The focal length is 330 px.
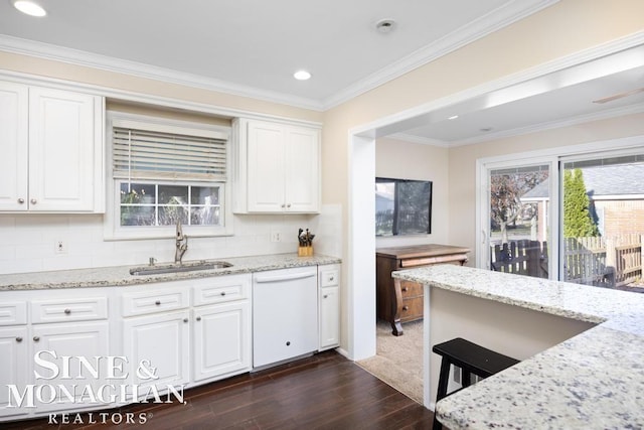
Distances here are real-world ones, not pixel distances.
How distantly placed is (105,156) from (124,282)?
1.10 metres

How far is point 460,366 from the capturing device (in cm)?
171

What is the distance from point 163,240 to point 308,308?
4.92ft

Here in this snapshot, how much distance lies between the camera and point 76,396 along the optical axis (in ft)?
7.32

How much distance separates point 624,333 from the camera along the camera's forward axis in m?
1.16

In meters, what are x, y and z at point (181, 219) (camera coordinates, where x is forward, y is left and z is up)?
(3.23, 1.37, -0.04)

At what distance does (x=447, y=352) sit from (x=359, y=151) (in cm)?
200

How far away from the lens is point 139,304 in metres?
2.38

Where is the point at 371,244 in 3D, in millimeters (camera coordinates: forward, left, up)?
(3281, -494, -290)

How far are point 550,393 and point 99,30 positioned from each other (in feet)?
9.74

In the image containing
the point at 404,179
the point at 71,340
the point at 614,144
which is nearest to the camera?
the point at 71,340

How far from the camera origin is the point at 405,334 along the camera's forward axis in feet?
12.5

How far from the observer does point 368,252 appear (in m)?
3.27

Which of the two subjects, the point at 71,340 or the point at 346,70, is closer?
the point at 71,340

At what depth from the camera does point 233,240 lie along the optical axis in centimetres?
342

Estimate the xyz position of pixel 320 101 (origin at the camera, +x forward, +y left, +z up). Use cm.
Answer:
(353, 2, 122)

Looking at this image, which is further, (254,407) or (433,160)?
(433,160)

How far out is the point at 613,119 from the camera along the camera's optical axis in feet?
11.8

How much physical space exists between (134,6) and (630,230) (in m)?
4.92

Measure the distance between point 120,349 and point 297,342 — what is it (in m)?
1.43

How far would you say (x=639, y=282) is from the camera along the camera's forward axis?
353 cm

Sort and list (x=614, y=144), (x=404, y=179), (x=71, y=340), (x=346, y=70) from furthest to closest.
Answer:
(x=404, y=179) → (x=614, y=144) → (x=346, y=70) → (x=71, y=340)

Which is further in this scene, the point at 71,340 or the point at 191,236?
the point at 191,236
